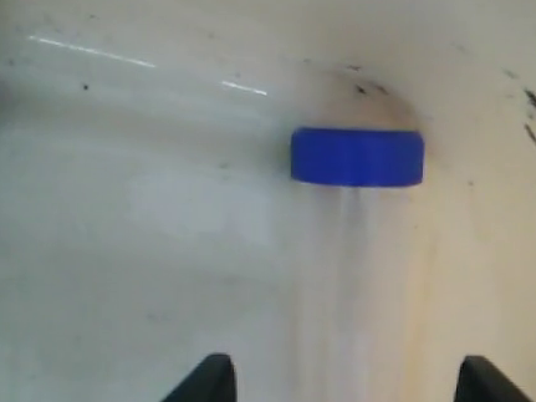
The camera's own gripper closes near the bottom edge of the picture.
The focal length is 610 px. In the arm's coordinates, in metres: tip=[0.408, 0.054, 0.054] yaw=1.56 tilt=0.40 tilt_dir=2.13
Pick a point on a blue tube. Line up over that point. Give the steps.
Blue tube: pixel (356, 275)
Spot straight below the gripper: (282, 324)
Offset right in the picture ≈ 0.021 m
Offset up in the picture ≈ 0.012 m
Picture right, in the arm's axes = (cos(yaw), sin(yaw)) = (cos(1.56), sin(1.56)) = (0.011, 1.000)
Picture up, in the arm's axes = (-sin(yaw), cos(yaw)) = (-1.000, 0.011)
Move = offset right × picture right + offset up × picture up = 0.021 × (0.011, 1.000) + 0.012 × (-1.000, 0.011) = (-0.012, 0.021) m
Target = tip + move = (0.408, 0.054) + (-0.012, 0.021) = (0.396, 0.075) m
Length of the move = √((-0.012)² + 0.021²) = 0.024 m
Lined up already (within 0.02 m)? 0.024 ≥ 0.02, so no
